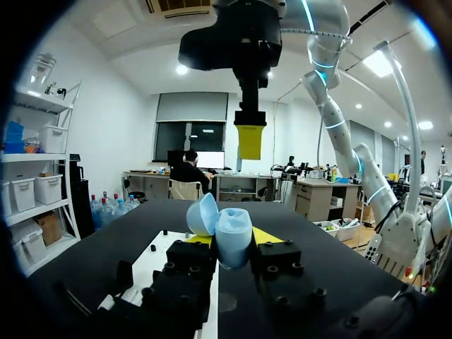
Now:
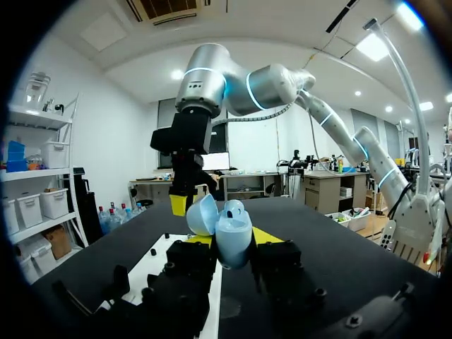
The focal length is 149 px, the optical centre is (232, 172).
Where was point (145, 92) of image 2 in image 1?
[148, 84]
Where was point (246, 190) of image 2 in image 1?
[238, 191]
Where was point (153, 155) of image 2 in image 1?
[149, 148]
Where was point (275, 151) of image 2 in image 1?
[270, 155]
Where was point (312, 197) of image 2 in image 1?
[303, 204]
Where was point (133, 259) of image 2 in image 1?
[133, 254]
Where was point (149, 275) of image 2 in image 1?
[154, 271]
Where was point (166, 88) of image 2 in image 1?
[169, 82]
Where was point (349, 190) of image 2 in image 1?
[340, 200]
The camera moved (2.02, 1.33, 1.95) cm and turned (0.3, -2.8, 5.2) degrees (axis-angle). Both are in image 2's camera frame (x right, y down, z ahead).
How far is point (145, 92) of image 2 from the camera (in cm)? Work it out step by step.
Match in image 1: (148, 84)
Lens distortion: too large to triangulate
Depth by eye: about 232.0 cm
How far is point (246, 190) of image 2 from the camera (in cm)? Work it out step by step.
Match in image 1: (238, 191)
Lens distortion: small
With the camera's turn undone = (238, 191) rotated by (-0.3, 2.8, -5.2) degrees = (247, 191)
Disparity in x = 247 - 246 = 1 px, too small to triangulate
Depth by eye: about 253.3 cm
